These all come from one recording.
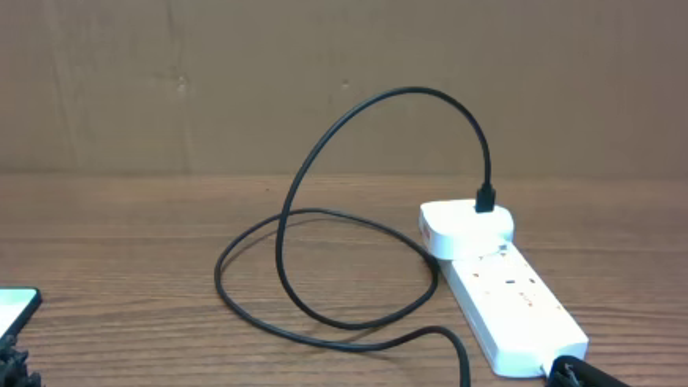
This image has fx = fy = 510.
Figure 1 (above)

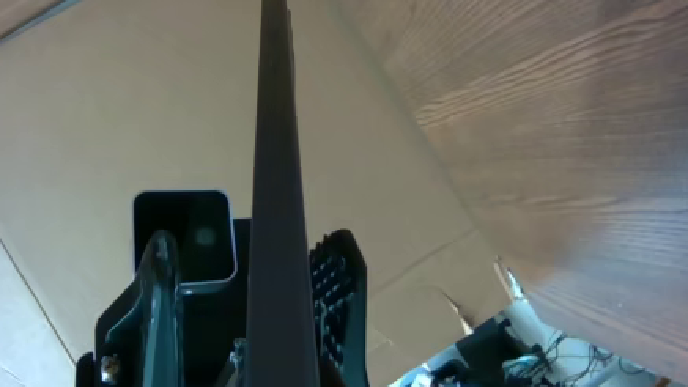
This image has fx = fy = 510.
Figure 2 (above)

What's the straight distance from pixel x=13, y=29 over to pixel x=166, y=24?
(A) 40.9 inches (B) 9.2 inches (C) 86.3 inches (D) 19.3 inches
B
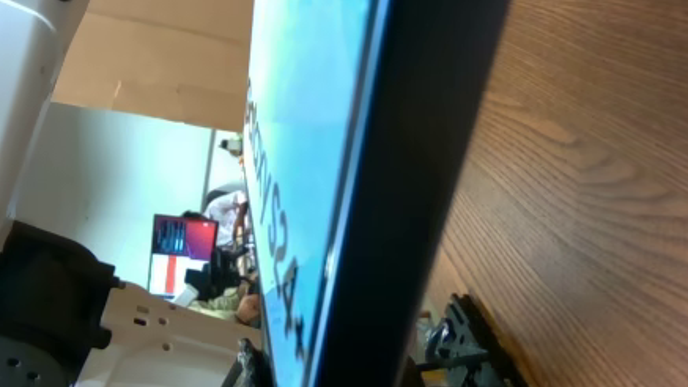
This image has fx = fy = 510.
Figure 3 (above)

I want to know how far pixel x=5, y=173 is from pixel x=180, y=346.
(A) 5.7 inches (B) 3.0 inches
A
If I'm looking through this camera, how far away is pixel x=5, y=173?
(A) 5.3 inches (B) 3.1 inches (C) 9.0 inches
C
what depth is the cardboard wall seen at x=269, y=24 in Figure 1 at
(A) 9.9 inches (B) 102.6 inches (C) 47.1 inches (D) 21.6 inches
D
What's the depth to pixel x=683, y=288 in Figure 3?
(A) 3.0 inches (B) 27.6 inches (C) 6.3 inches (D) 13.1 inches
D
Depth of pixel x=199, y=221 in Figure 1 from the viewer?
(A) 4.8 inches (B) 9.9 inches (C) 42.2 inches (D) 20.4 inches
D
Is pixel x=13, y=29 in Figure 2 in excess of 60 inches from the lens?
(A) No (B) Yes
A
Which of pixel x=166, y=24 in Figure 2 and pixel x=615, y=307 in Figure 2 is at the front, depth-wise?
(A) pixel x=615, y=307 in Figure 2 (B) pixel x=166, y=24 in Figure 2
A
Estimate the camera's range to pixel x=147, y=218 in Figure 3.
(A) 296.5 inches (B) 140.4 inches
B
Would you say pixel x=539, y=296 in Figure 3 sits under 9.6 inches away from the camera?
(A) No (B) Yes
A
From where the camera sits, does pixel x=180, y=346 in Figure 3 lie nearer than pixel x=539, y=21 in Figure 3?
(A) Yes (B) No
A
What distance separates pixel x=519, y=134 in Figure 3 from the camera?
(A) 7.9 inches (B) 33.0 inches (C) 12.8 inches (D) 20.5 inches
D
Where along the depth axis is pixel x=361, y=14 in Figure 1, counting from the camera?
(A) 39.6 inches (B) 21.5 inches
B
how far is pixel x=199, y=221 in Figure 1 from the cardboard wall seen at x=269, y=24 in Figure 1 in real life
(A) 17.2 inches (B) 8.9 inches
B
